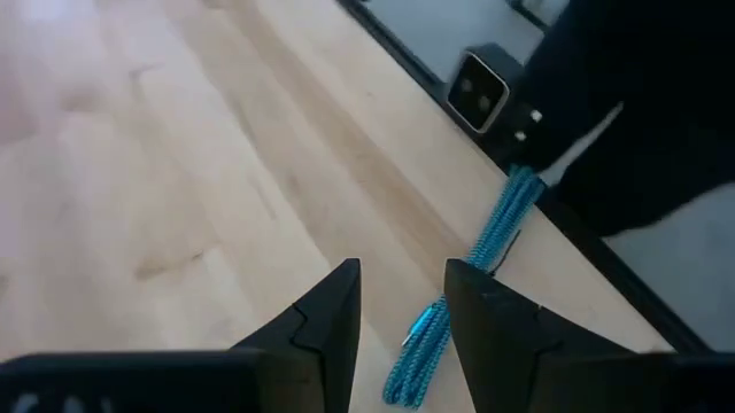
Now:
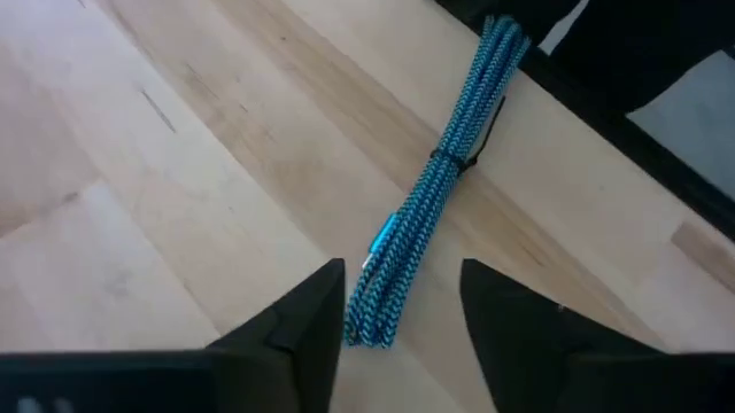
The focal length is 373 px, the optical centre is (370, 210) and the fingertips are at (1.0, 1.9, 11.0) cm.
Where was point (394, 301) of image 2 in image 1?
[425, 374]
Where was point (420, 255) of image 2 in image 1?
[446, 341]
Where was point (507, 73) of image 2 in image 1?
[523, 211]
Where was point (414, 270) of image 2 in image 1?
[441, 352]
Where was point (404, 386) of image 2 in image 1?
out of view
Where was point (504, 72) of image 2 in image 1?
[522, 209]
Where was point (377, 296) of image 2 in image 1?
[413, 368]
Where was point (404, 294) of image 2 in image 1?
[433, 369]
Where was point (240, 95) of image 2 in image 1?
[324, 199]
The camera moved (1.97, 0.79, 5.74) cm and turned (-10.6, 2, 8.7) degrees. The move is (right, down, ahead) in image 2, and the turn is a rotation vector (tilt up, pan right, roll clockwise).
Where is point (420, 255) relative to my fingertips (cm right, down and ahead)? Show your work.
Same point in image 1: (446, 341)
Lens distortion: small
With the camera's turn undone = (446, 341) rotated by (10.6, -2, -8.7) degrees = (442, 256)
Parallax in x = 442 - 420 = 22 px
Pixels from centre = 442 - 370 = 72 px
Depth = (focal length × move right - pixels from centre × move ahead) / parallax = (373 × 1.97 - 72 × 5.74) / 22 = (734.81 - 413.28) / 22 = 321.53 / 22 = 14.6 cm
Right of the camera = (x - centre x) × depth / focal length = (420 - 370) × 14.6 / 373 = 2.0 cm
Down from the camera = (y - centre y) × depth / focal length = (255 - 210) × 14.6 / 373 = 1.8 cm
From the fingertips = (right, down, depth) - fingertips = (2.0, 1.8, 14.6) - (1.0, 1.9, 11.0) = (1.0, -0.1, 3.6) cm
Would the fingertips close on that exact spot? no
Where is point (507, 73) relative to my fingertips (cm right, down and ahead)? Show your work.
Same point in image 1: (523, 211)
Lens distortion: small
With the camera's turn undone = (523, 211) rotated by (10.6, -2, -8.7) degrees = (504, 119)
Parallax in y = 119 - 73 = 46 px
Pixels from centre = 119 - 210 = -91 px
Depth = (focal length × move down - pixels from centre × move ahead) / parallax = (373 × 0.79 - (-91) × 5.74) / 46 = (294.67 - (-522.34)) / 46 = 817.01 / 46 = 17.8 cm
Right of the camera = (x - centre x) × depth / focal length = (507 - 370) × 17.8 / 373 = 6.5 cm
Down from the camera = (y - centre y) × depth / focal length = (73 - 210) × 17.8 / 373 = -6.5 cm
From the fingertips = (right, down, depth) - fingertips = (6.5, -6.5, 17.8) - (1.0, 1.9, 11.0) = (5.5, -8.4, 6.8) cm
Would the fingertips close on that exact spot? no
